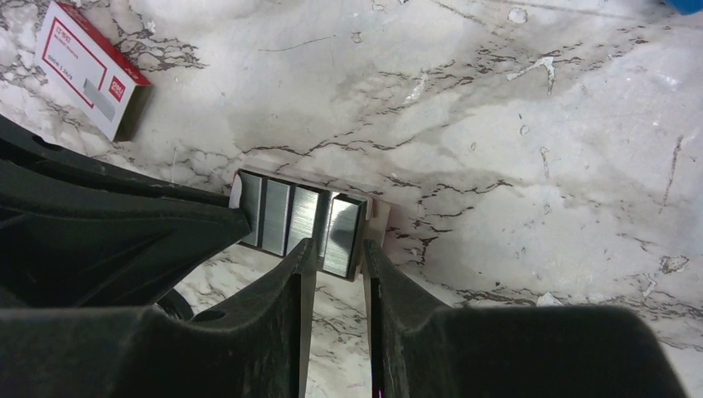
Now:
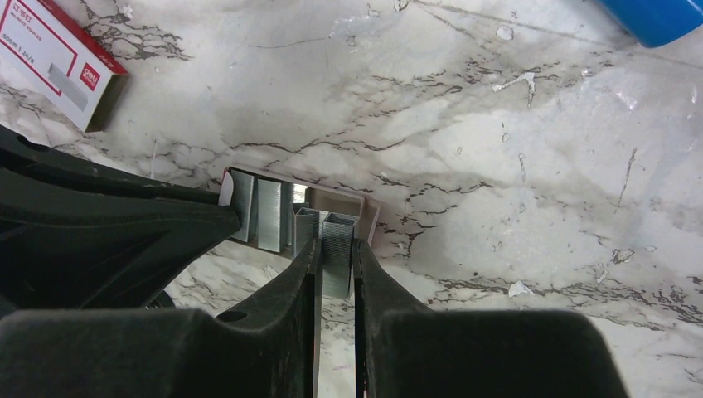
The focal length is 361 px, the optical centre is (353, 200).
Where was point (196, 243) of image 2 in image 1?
[205, 246]
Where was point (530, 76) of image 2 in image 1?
[549, 61]
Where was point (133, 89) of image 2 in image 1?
[156, 100]
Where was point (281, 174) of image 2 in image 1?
[290, 176]
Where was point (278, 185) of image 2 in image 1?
[287, 187]
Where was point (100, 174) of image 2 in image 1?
[108, 173]
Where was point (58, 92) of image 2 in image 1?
[91, 105]
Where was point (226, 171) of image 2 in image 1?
[236, 173]
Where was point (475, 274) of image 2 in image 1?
[497, 285]
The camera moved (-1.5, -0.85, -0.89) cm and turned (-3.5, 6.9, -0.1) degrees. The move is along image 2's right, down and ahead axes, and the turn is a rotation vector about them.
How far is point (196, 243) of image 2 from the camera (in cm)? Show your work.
Match in image 1: (205, 246)
Lens distortion: small
Corrected for the turn = (205, 246) rotated by (3.5, -6.9, 0.1) degrees = (152, 225)
Shift in x = 152 - 196 = -44 px
Pixels from centre = 152 - 353 = -201 px
Depth = (focal length · move right - pixels from centre · move ahead) / shift = (361 · (-1.5) - (-201) · (-0.89)) / (-44) = (-541.5 - 178.89) / (-44) = -720.39 / (-44) = 16.4 cm
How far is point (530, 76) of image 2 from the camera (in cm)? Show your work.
Match in image 1: (549, 61)
Lens distortion: small
Corrected for the turn = (549, 61) rotated by (3.5, -6.9, 0.1) degrees = (500, 44)
Shift in y = 44 - 76 = -32 px
Pixels from centre = 44 - 200 = -156 px
Depth = (focal length · move down - pixels from centre · move ahead) / shift = (361 · (-0.85) - (-156) · (-0.89)) / (-32) = (-306.85 - 138.84) / (-32) = -445.69 / (-32) = 13.9 cm
